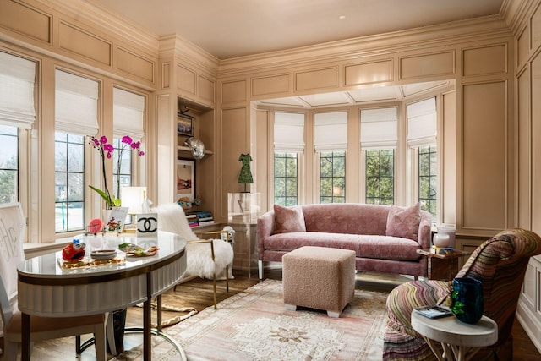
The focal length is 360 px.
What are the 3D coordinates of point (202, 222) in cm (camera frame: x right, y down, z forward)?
(-92, 57, 484)

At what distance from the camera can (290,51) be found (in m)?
4.67

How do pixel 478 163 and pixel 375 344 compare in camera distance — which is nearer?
pixel 375 344

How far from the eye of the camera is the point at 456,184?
13.0ft

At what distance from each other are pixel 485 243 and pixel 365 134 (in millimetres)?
3234

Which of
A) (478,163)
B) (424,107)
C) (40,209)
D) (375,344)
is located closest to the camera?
(375,344)

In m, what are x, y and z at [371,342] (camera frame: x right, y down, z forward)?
(0.75, 1.21, 2.68)

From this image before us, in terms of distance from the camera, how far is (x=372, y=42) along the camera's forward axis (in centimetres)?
427

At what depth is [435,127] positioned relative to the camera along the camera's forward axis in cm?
443

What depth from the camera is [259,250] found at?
4496 mm

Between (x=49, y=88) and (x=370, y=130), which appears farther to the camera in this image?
(x=370, y=130)

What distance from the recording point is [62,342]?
2.67 meters

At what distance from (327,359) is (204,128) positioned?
3.68 meters

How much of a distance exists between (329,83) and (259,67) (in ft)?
3.38

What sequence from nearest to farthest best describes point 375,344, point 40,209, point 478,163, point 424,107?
1. point 375,344
2. point 40,209
3. point 478,163
4. point 424,107

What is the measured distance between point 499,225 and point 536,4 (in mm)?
2111

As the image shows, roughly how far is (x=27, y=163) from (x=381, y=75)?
12.5 ft

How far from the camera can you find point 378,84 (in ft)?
14.1

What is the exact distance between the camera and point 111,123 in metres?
3.82

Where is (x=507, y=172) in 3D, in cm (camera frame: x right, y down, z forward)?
(248, -9, 375)

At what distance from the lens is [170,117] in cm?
430

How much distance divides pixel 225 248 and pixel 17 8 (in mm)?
2752

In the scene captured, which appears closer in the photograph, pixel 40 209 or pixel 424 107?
pixel 40 209
